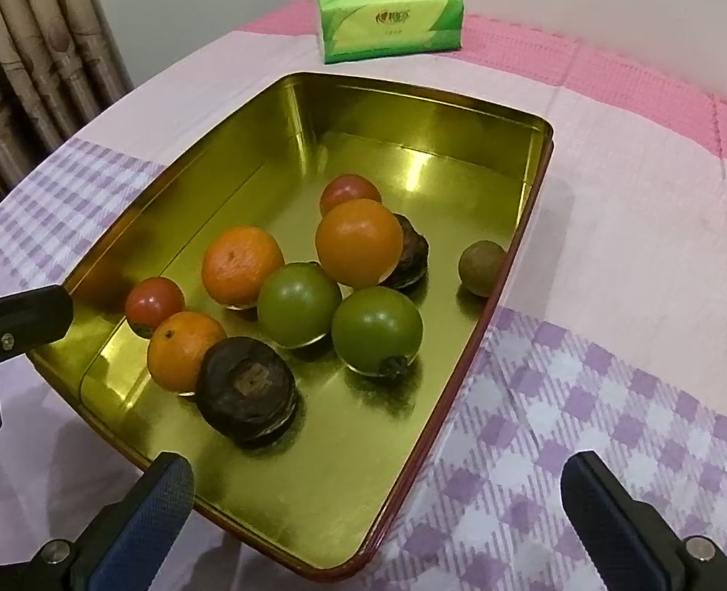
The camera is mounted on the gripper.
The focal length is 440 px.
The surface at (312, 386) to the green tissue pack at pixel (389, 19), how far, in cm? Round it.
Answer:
33
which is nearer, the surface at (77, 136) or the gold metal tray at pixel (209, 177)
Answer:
gold metal tray at pixel (209, 177)
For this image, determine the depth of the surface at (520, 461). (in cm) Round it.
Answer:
15
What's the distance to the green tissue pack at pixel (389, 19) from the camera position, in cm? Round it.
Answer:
34
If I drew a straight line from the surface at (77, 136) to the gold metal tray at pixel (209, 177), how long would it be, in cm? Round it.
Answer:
26
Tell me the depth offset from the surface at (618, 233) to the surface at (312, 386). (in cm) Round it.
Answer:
-4
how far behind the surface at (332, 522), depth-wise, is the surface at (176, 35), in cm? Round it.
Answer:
57
